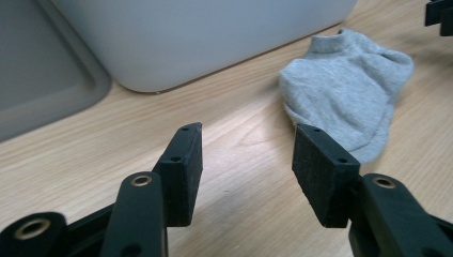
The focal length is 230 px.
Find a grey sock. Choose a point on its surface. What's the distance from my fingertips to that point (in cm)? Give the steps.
Where the fingertips would meet: pixel (246, 144), depth: about 11.4 cm
Grey sock: pixel (342, 82), depth: about 17.6 cm
Ahead = object depth - fingertip depth = 17.6 - 11.4 = 6.2 cm
Right of the fingertips: about 7.8 cm
Down from the fingertips: about -4.2 cm
Distance = sqrt(ahead^2 + right^2 + down^2) = sqrt(6.2^2 + 7.8^2 + (-4.2)^2) = 10.8 cm
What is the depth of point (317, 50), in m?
0.201
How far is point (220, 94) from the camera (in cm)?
17.7
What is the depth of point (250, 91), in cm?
18.4
